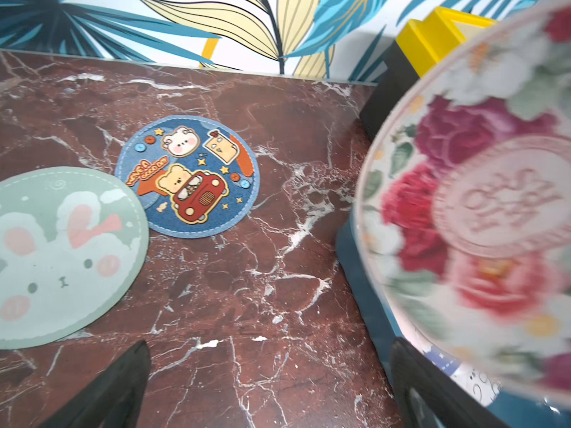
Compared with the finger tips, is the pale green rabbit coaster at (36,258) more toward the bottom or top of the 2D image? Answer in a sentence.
The pale green rabbit coaster at (36,258) is closer to the top edge than the finger tips.
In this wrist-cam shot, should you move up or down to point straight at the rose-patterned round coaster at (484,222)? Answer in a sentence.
To be aimed dead at the rose-patterned round coaster at (484,222), I should move in my camera view up.
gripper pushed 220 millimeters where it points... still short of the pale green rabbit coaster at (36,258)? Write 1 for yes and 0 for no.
0
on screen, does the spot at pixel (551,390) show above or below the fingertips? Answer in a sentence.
In the camera image, the spot at pixel (551,390) is below the fingertips.
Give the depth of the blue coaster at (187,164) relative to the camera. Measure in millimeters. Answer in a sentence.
The distance from the camera to the blue coaster at (187,164) comes out to 328 millimeters.
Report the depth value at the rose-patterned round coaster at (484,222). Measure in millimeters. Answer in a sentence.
The camera is separated from the rose-patterned round coaster at (484,222) by 146 millimeters.
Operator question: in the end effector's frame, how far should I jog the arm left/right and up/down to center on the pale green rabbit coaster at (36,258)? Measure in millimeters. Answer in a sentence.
To center the pale green rabbit coaster at (36,258) on the tool axis, the gripper moves 230 millimeters to the left and 59 millimeters down.
